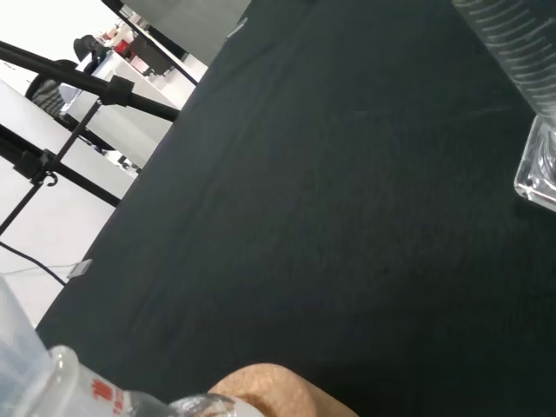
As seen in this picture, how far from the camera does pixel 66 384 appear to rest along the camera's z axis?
12.4 cm

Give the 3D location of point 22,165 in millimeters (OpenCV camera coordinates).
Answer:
(-375, -64, 779)

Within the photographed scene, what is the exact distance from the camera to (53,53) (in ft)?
18.398

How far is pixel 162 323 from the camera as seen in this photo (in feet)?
1.089

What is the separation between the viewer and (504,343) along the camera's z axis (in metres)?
0.152

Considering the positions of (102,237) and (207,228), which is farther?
(102,237)

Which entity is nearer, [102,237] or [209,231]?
[209,231]

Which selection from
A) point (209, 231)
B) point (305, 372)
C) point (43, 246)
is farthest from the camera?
point (43, 246)

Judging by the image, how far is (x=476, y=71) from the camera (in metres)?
0.246

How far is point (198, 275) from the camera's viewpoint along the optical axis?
336mm

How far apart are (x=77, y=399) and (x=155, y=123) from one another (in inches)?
114.42

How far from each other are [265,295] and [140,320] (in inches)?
5.40

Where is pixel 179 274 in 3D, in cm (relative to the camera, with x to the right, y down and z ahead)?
(-6.8, 4.5, 36.0)

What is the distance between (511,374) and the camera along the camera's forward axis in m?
0.145

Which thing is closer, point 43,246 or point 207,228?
point 207,228

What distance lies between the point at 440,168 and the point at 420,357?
8.5cm

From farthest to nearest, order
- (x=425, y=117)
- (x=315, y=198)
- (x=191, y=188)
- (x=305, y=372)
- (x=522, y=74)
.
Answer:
(x=191, y=188) > (x=315, y=198) > (x=425, y=117) > (x=305, y=372) > (x=522, y=74)

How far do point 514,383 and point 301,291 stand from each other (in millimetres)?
113

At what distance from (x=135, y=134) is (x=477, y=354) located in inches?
115.85

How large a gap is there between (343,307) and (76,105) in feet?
8.452

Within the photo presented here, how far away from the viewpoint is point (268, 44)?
22.75 inches

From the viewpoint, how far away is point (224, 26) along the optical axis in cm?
218.5

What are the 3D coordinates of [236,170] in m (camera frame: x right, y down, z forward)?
(-0.033, -0.030, 0.405)
